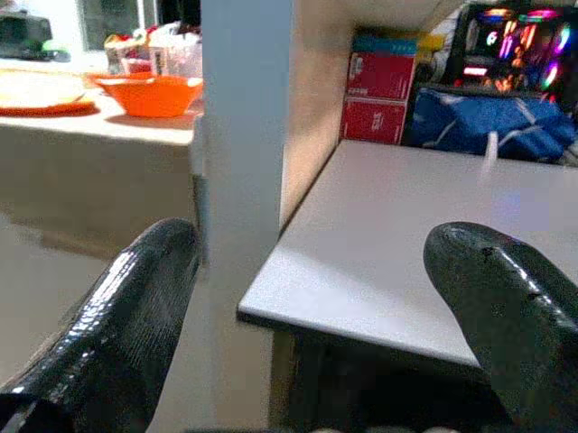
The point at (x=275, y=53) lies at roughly 33 cm from the camera.
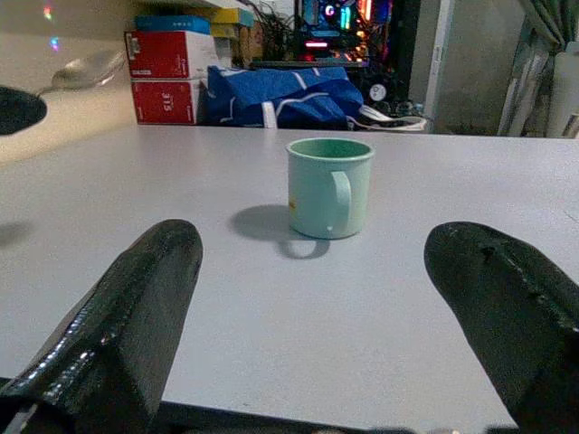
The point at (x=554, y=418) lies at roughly 6 cm from the camera.
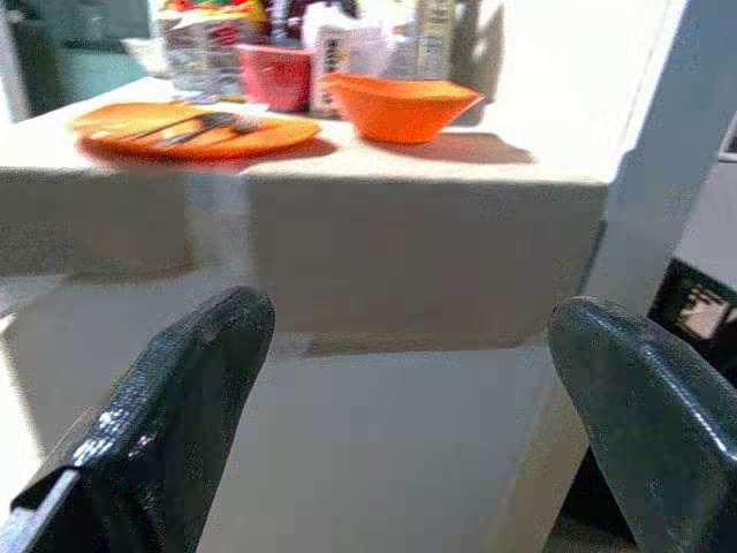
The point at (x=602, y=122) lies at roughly 45 cm from the camera.
